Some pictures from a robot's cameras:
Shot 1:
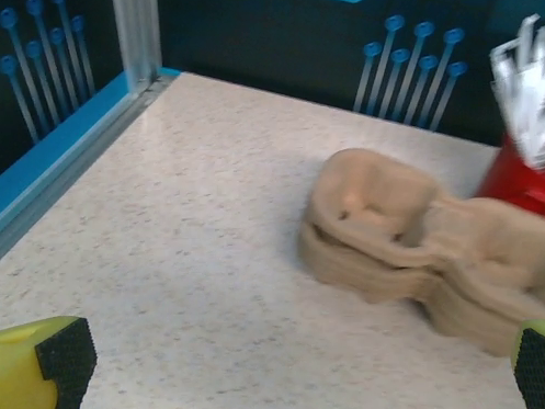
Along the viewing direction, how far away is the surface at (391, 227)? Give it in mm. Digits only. 353
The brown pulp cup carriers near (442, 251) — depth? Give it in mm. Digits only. 302
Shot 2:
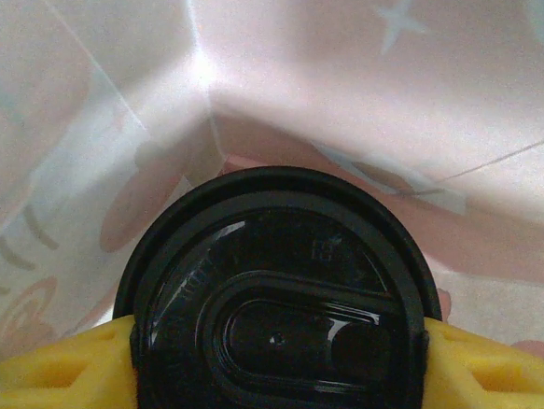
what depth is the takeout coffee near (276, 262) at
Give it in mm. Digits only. 89
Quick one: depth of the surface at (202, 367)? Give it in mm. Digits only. 84
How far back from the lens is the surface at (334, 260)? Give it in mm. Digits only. 89
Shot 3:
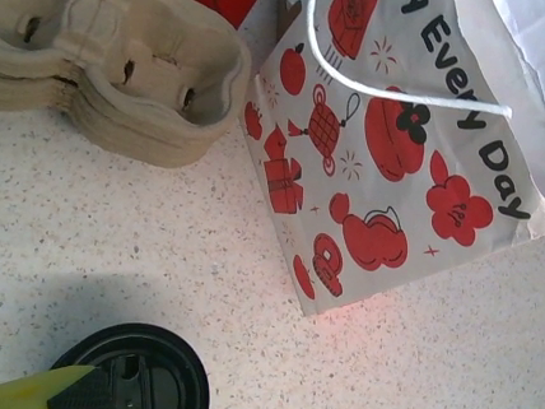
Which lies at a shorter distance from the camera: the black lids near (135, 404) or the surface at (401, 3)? surface at (401, 3)
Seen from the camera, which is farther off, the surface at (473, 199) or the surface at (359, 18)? surface at (359, 18)
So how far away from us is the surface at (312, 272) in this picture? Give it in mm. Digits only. 407
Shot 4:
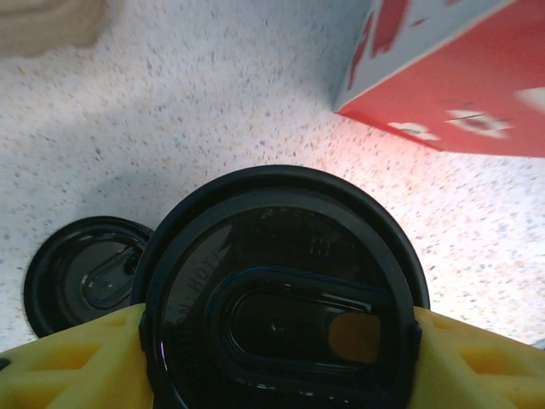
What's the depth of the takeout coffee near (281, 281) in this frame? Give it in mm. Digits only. 85
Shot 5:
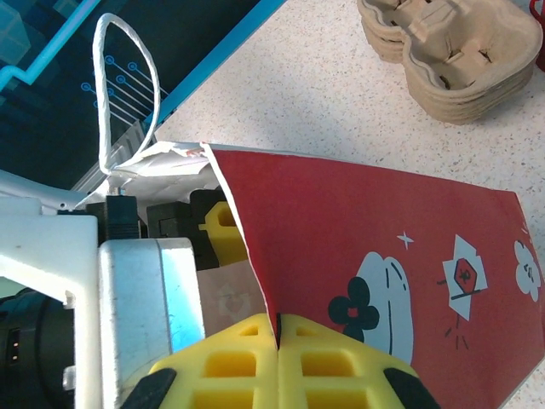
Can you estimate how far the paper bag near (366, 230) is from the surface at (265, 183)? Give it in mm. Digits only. 46
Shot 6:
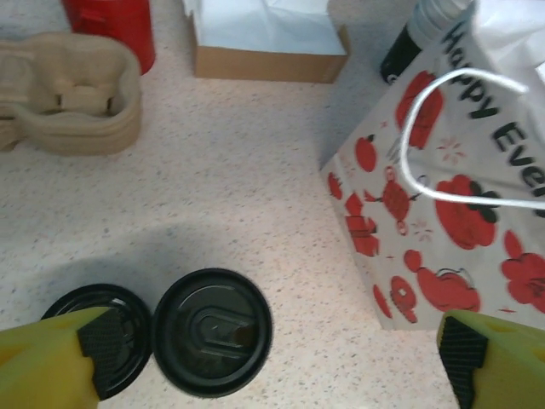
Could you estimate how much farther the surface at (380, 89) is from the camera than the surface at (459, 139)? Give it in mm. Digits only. 293
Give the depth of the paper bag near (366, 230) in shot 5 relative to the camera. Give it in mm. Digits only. 125
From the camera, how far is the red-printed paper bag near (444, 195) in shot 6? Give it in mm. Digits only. 192
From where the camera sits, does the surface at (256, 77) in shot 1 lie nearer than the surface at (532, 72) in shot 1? No
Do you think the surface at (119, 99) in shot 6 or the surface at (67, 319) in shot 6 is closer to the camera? surface at (67, 319) in shot 6
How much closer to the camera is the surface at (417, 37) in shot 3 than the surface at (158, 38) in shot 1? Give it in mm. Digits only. 352
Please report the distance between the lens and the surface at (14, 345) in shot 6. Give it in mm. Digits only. 70
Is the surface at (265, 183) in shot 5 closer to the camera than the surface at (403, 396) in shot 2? No
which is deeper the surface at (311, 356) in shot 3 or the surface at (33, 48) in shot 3 surface at (311, 356) in shot 3
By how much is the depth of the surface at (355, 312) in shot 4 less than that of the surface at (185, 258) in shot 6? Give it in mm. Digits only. 273
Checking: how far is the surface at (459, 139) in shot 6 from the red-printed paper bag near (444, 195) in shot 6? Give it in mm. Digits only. 62
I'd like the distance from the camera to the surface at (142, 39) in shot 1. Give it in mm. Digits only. 597
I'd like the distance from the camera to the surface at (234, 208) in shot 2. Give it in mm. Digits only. 90
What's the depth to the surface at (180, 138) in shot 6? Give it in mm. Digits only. 405
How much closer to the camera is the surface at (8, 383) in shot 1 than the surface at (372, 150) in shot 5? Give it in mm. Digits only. 366
